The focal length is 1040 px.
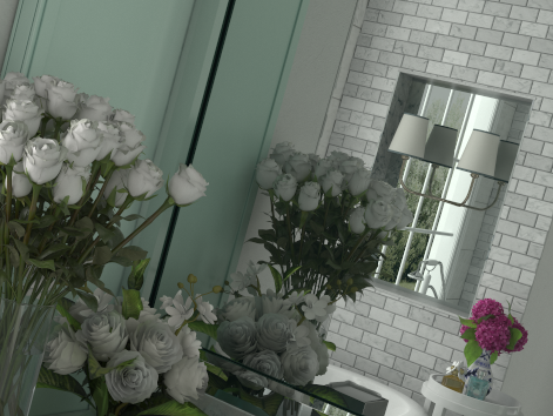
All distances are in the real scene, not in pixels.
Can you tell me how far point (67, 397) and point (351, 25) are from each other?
2.98ft

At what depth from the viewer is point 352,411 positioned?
1.86 meters

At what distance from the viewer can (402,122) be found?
72.8 inches

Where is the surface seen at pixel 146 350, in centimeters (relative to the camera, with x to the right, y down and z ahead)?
(-22, 24, 171)

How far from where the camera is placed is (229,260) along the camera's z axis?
1995mm

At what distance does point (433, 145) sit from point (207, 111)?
468 mm

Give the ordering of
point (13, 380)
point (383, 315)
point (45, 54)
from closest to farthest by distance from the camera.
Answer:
1. point (13, 380)
2. point (45, 54)
3. point (383, 315)

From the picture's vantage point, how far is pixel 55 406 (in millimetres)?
2022

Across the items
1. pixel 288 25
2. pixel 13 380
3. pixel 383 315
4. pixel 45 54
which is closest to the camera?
pixel 13 380

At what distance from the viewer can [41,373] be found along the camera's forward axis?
5.91 feet

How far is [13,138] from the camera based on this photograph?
138cm

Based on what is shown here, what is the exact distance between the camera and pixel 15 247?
4.88 ft

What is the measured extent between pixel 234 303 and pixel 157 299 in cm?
18

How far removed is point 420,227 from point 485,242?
4.5 inches

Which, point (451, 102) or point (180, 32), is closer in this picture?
point (451, 102)

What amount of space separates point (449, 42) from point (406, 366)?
0.56m

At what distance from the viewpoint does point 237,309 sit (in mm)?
1980

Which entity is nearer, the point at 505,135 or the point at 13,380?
the point at 13,380

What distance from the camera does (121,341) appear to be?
1.71 meters

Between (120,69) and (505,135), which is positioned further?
(120,69)

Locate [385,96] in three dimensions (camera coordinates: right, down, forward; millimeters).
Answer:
(191, -196, 1868)

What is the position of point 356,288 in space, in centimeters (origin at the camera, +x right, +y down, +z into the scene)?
(14, 14, 187)

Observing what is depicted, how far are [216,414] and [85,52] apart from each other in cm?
72
